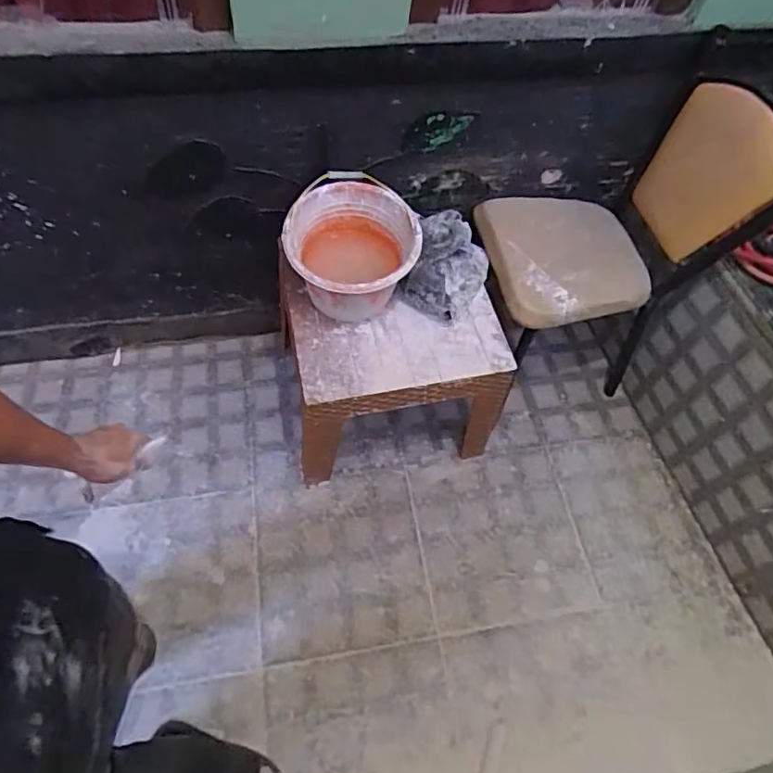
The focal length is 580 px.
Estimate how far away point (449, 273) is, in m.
1.248
